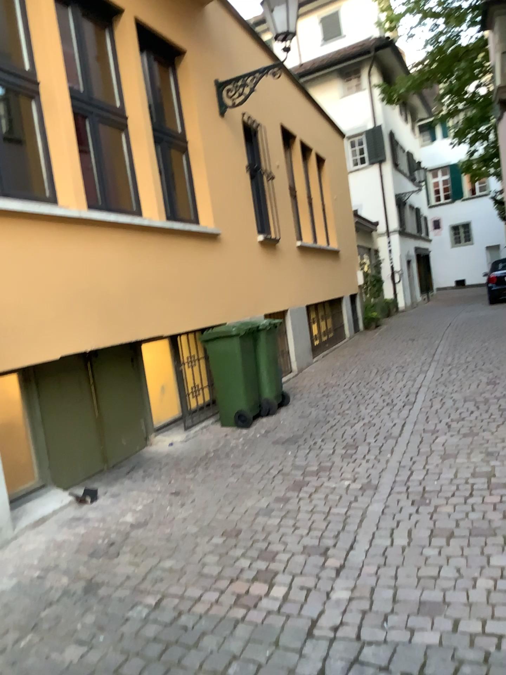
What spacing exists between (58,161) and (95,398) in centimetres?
194

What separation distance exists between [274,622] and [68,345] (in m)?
2.53

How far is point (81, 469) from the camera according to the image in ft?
14.8

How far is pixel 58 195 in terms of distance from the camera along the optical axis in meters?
4.37

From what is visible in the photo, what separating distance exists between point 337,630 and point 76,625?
1108 millimetres

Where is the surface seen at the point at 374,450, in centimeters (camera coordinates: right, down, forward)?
(94, 93, 431)

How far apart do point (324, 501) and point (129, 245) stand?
2.74 m

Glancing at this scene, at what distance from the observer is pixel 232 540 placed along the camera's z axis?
3072mm

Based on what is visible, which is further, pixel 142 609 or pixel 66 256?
pixel 66 256

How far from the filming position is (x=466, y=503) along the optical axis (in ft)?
10.3

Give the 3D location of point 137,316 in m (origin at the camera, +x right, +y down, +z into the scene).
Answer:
(-1.00, -0.12, 4.89)

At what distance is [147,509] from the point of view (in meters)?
3.65

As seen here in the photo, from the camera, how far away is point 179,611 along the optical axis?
2.44 m

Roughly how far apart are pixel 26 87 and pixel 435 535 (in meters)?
4.11

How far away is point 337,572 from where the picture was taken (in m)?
2.63

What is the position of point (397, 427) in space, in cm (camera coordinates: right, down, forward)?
(126, 84, 482)

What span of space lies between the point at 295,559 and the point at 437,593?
72 cm

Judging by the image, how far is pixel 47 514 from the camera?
370 centimetres

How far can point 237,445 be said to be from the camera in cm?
486
